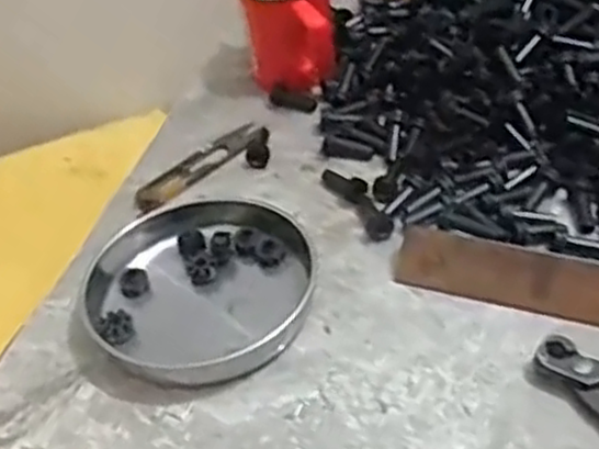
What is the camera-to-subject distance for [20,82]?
1.618 meters

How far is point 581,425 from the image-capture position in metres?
0.421

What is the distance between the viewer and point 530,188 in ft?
1.813

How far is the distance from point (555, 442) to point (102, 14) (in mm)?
1401

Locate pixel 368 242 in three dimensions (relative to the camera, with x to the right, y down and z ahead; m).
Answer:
(0.047, 0.012, 0.547)

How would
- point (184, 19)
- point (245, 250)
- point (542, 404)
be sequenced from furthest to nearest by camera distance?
1. point (184, 19)
2. point (245, 250)
3. point (542, 404)

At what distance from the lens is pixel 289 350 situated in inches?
19.18

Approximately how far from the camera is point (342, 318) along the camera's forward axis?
19.74 inches

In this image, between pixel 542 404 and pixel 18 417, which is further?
pixel 18 417

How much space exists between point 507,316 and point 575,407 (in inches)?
2.97

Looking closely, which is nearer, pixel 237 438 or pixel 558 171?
pixel 237 438

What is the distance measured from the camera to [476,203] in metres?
0.544

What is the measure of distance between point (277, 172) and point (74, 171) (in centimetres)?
51.0

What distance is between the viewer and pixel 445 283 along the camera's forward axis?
0.504 m

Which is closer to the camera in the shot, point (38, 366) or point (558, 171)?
point (38, 366)

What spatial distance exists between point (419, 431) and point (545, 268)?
5.12 inches

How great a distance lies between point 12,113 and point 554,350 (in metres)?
1.423

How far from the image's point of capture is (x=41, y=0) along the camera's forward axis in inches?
61.24

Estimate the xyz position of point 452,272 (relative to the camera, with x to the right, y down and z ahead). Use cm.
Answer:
(9.6, 3.0, 50.2)

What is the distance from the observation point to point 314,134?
64.3 centimetres

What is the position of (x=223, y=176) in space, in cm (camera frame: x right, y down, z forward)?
(-5.7, -3.6, 61.7)

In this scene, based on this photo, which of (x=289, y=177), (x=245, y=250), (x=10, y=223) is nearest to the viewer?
(x=245, y=250)

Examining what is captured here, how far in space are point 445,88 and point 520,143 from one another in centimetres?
7.6
